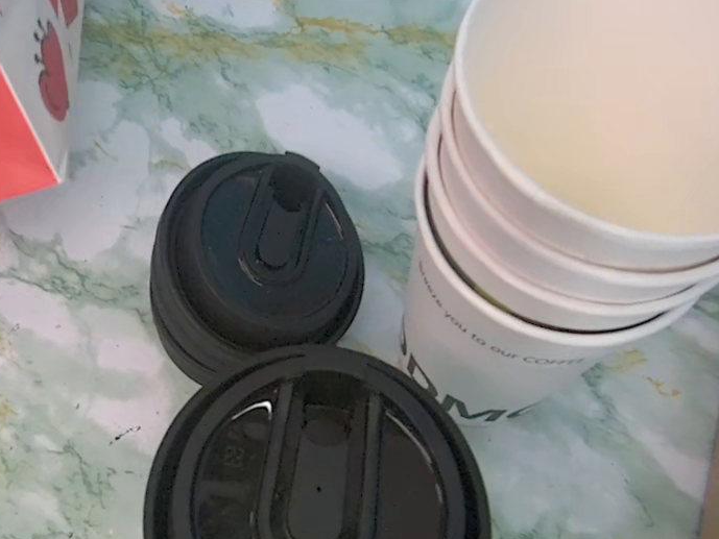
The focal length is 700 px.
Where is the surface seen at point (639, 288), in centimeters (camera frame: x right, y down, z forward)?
(6.4, 0.6, 18.4)

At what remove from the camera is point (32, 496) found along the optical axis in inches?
10.59

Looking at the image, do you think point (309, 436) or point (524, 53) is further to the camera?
point (524, 53)

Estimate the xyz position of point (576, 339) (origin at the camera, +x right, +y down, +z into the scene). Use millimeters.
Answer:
(57, 20, 207)

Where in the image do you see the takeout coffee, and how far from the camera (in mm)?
(315, 524), 161 mm

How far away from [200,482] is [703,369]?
0.249 m

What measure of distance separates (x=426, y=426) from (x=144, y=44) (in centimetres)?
30.0

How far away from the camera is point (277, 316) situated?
26.7 cm

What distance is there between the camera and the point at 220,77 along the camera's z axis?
1.271 ft

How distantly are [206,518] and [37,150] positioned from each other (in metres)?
0.165

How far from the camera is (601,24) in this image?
22.0 centimetres

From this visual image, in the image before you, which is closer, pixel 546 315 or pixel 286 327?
pixel 546 315

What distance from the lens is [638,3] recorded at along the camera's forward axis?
21.5cm

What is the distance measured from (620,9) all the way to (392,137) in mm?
170

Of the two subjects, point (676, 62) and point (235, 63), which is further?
point (235, 63)

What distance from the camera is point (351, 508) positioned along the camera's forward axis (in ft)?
0.542

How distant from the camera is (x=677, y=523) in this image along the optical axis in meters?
0.299

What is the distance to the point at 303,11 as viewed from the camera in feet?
1.361
